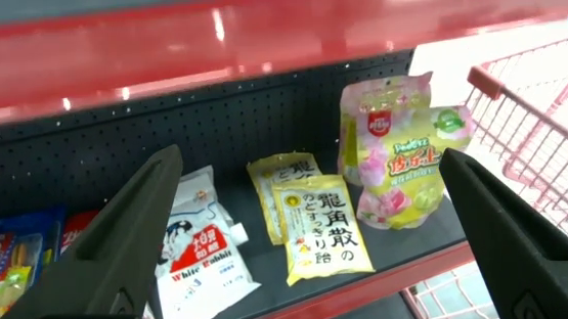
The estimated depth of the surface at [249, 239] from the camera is 0.545m.
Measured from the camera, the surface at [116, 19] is 0.159m away.
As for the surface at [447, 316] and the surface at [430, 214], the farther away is the surface at [447, 316].
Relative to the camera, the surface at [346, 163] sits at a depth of 0.595m.
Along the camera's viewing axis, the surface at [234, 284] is 0.473m out.
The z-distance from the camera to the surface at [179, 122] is 0.562m.
